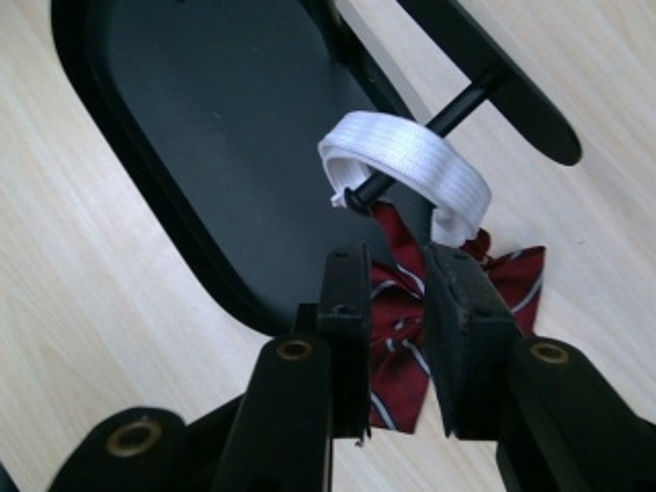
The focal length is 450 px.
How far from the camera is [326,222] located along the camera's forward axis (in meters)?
0.282

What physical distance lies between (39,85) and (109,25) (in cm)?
6.4

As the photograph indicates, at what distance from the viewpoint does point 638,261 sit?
0.256m

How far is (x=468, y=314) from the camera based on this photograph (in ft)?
0.233

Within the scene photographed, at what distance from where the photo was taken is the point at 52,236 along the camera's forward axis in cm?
30.9

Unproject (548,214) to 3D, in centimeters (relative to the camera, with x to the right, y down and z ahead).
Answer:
(13.4, -1.9, 26.4)

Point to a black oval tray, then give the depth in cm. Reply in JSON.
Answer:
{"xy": [195, 101], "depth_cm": 29.4}

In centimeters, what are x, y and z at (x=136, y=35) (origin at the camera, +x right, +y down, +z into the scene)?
(-12.6, -13.9, 30.0)

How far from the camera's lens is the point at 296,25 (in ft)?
0.934

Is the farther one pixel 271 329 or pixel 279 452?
pixel 271 329

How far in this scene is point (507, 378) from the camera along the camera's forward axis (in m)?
0.069

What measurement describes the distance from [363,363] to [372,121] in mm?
54

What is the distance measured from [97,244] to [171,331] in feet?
0.251

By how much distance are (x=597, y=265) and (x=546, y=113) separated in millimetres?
213

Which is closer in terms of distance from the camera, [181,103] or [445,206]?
[445,206]

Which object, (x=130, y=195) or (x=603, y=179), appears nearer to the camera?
(x=603, y=179)

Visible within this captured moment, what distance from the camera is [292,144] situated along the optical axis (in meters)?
0.285

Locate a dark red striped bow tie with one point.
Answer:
[515, 271]

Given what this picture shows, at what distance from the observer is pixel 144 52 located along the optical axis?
29.9cm
